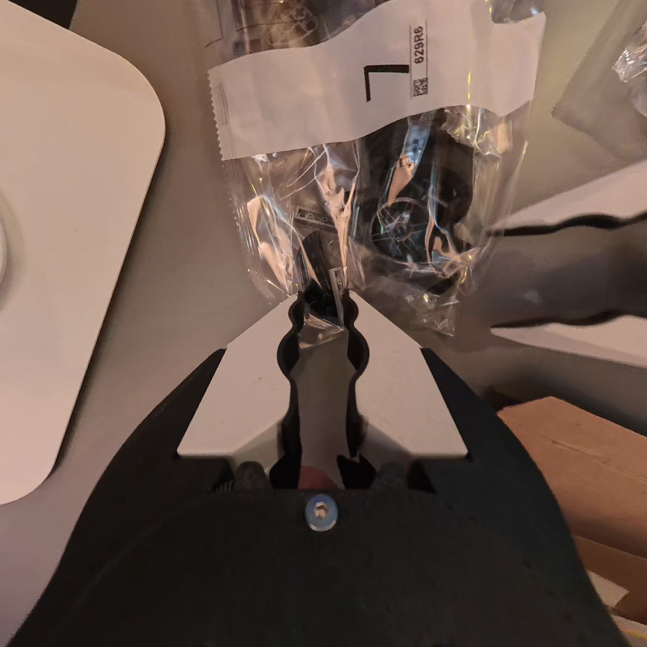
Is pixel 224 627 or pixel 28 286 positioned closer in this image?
pixel 224 627

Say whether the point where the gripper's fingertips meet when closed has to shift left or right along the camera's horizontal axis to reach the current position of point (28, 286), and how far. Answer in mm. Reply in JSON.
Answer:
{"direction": "left", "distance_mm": 140}

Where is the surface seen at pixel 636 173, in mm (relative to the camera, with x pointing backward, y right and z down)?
(-111, 127, -61)

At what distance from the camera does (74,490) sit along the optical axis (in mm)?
146

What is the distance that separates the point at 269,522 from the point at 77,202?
6.43 inches

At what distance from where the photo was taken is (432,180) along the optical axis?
0.125 m

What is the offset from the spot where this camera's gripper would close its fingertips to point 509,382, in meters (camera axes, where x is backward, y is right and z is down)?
(-0.032, 0.126, 0.056)

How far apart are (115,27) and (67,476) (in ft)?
0.735

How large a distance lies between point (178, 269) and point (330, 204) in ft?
0.280

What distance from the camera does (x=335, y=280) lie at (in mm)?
142

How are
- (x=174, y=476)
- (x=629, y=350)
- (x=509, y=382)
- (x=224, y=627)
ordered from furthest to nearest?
(x=509, y=382) > (x=629, y=350) > (x=174, y=476) > (x=224, y=627)

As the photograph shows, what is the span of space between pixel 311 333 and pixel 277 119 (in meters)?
0.105

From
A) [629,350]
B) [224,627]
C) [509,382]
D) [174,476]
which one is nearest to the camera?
[224,627]

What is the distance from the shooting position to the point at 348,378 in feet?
0.542

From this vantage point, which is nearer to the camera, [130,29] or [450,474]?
[450,474]

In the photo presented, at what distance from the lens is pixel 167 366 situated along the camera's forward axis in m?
0.147

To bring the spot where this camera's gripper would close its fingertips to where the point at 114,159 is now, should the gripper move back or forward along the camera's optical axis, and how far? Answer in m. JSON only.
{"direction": "back", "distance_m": 0.022}

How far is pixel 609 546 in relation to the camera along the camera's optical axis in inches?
8.51

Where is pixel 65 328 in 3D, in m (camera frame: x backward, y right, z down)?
(-0.134, -0.127, 0.003)

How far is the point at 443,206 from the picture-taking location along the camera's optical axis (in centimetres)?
12.9

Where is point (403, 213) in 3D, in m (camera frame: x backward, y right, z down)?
(-0.131, 0.039, -0.053)

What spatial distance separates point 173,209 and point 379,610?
0.165 m

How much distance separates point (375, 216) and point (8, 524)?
24.7 centimetres

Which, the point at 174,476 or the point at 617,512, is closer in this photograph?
the point at 174,476

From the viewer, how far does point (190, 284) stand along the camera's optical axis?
0.474 ft

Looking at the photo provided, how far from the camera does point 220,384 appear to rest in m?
0.080

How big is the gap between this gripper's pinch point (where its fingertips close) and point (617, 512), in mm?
267
